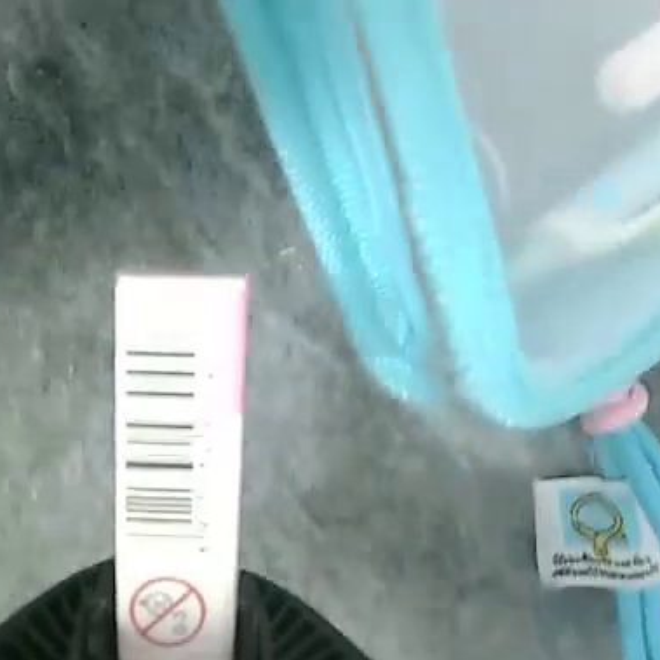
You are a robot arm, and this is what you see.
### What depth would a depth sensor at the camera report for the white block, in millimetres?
103 millimetres.

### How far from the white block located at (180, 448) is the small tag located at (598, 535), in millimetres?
150 millimetres.

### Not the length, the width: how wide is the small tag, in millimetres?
31 millimetres.

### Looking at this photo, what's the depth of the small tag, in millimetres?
207 millimetres.

